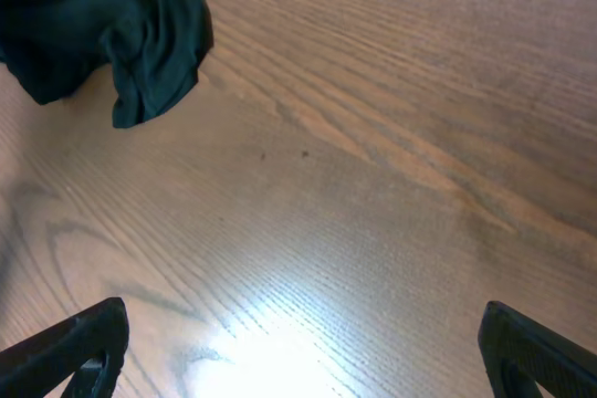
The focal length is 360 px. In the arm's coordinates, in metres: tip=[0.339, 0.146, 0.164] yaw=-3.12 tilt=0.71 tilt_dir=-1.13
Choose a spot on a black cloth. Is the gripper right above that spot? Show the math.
Black cloth: pixel (54, 38)
Spot straight below the gripper: (385, 294)
Error right in the image ≈ -0.319 m
Error up in the image ≈ 0.249 m
Image right, in the arm's axes = (cos(yaw), sin(yaw)) = (cos(-3.12), sin(-3.12)) = (-1.000, -0.022)
Image up, in the arm's axes = (-sin(yaw), cos(yaw)) = (0.022, -1.000)
Move = error right * image right + error up * image up = -0.319 * (-1.000, -0.022) + 0.249 * (0.022, -1.000) = (0.324, -0.242) m
New position = tip + move = (0.339, 0.146) + (0.324, -0.242) = (0.663, -0.096) m
Length of the move = sqrt(0.324^2 + (-0.242)^2) = 0.404 m
Lined up (within 0.02 m)? 0.404 >= 0.02, so no
